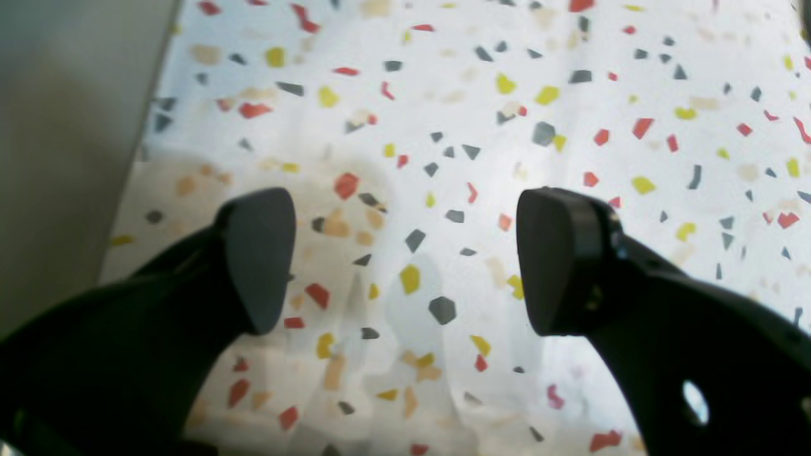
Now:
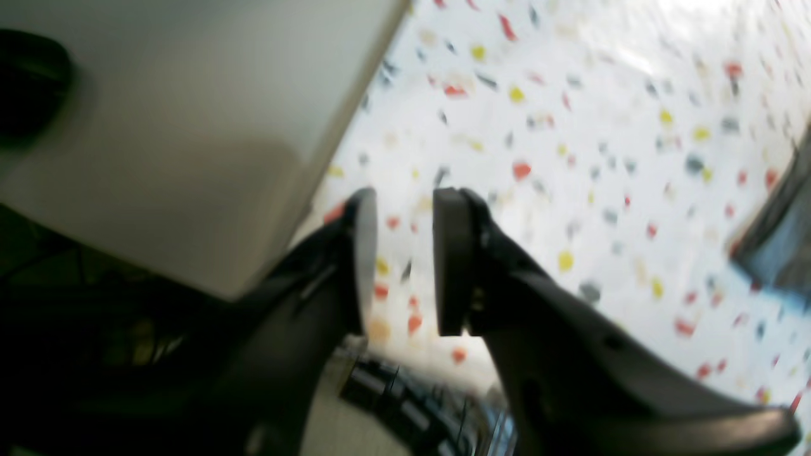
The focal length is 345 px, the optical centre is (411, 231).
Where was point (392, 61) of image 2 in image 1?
[162, 93]
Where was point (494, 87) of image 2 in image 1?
[301, 94]
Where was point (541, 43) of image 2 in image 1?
[347, 27]
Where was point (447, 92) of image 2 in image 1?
[244, 113]
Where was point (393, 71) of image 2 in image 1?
[168, 104]
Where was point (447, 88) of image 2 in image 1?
[244, 109]
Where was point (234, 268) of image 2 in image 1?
hidden
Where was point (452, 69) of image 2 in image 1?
[246, 84]
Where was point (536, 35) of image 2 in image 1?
[339, 18]
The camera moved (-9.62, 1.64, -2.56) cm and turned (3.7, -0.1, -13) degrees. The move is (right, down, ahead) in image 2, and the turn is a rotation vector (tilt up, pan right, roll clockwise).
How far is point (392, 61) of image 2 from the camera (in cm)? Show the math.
In image 1: (162, 93)
Lens distortion: small
Corrected for the turn = (162, 93) rotated by (-3.7, 0.1, 13) degrees = (204, 68)
Shift in x = 204 - 392 = -188 px
Pixels from centre = 204 - 411 = -207 px
Depth = (focal length * move right - pixels from centre * move ahead) / shift = (345 * (-9.62) - (-207) * (-2.56)) / (-188) = (-3318.9 - 529.92) / (-188) = -3848.82 / (-188) = 20.5 cm
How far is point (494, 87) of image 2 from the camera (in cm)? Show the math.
In image 1: (301, 94)
Lens distortion: small
Corrected for the turn = (301, 94) rotated by (-3.7, 0.1, 13) degrees = (335, 99)
Shift in x = 335 - 494 = -159 px
Pixels from centre = 335 - 411 = -76 px
Depth = (focal length * move right - pixels from centre * move ahead) / shift = (345 * (-9.62) - (-76) * (-2.56)) / (-159) = (-3318.9 - 194.56) / (-159) = -3513.46 / (-159) = 22.1 cm
